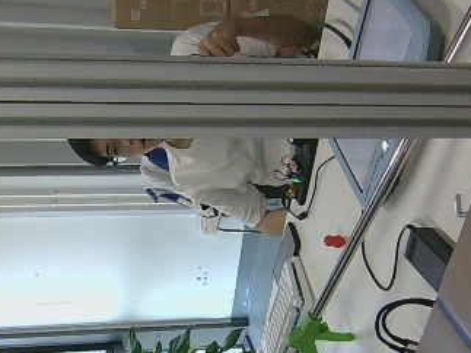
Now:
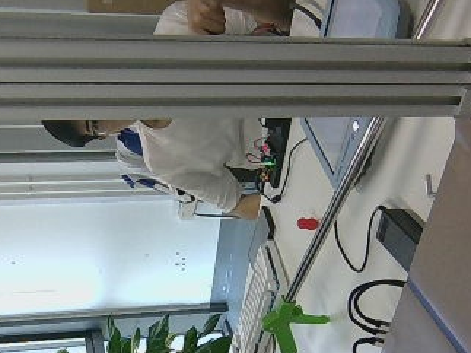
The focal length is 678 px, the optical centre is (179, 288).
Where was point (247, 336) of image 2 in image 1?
[271, 352]
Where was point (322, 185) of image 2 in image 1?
[350, 203]
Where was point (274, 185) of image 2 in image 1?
[301, 202]
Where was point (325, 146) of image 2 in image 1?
[354, 165]
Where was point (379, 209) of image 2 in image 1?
[408, 228]
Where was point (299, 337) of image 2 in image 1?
out of view
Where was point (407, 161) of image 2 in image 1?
[437, 180]
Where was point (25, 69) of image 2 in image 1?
[67, 89]
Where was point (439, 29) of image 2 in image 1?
out of view
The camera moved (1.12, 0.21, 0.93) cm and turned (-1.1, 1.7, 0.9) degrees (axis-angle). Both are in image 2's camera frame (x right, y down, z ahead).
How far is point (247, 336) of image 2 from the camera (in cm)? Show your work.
Same point in image 1: (271, 352)
Lens distortion: small
With the camera's turn undone = (271, 352) rotated by (1.1, -1.7, -0.9) degrees = (251, 337)
Parallax in x = 251 - 247 = 4 px, too small to triangulate
Depth by eye ~ 150.4 cm
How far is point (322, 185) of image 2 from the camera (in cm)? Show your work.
Same point in image 1: (350, 203)
Lens distortion: small
With the camera's turn undone = (350, 203) rotated by (1.1, -1.7, -0.9) degrees = (328, 188)
Parallax in x = 328 - 322 = 6 px, too small to triangulate
Depth by eye ~ 113.5 cm
